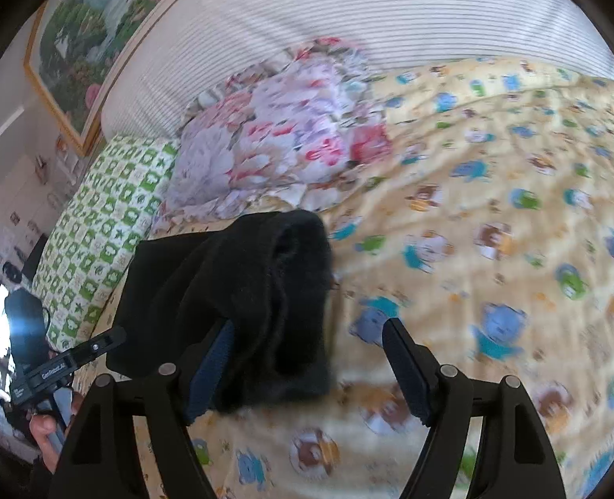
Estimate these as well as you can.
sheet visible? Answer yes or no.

Yes

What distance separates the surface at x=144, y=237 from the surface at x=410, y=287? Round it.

Somewhere around 0.54 metres.

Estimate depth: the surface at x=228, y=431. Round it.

It's roughly 0.15 metres from the lens.

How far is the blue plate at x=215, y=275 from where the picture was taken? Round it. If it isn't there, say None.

None

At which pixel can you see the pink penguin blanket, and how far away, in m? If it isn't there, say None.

None

